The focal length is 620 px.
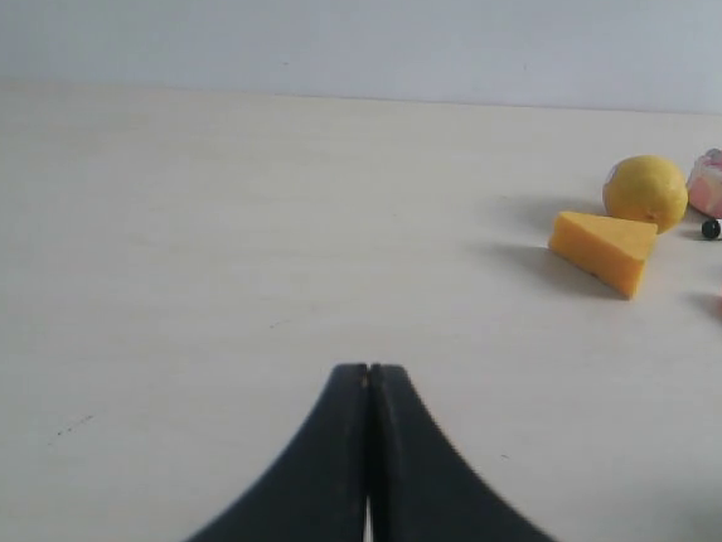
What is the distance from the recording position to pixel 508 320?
1.238 feet

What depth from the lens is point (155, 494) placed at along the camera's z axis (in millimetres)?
282

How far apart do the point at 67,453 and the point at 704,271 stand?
0.41 m

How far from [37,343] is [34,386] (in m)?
0.03

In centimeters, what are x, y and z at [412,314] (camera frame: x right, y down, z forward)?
(3.2, 2.6, 37.9)

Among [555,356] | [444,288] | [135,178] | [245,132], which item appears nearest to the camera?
[555,356]

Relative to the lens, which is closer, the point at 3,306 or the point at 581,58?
the point at 3,306

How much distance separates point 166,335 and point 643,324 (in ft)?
0.93

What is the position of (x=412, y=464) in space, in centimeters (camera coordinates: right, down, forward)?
(0.7, 2.5, 8.2)

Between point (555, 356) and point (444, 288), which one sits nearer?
point (555, 356)

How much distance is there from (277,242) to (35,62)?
0.41 metres

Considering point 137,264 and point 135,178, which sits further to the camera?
point 135,178

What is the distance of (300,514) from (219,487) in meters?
0.23

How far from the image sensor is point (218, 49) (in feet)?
2.11

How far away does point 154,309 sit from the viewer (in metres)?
0.37

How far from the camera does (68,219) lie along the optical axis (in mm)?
445

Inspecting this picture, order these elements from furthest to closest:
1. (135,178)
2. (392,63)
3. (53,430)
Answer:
(392,63) > (135,178) > (53,430)

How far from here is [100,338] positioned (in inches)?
13.86

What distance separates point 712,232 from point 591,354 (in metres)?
0.19

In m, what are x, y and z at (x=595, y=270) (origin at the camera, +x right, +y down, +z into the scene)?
(0.157, -0.001, 0.416)

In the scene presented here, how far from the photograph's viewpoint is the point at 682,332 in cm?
37.9

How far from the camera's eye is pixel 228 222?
454mm

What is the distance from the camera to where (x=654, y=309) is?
15.58 inches
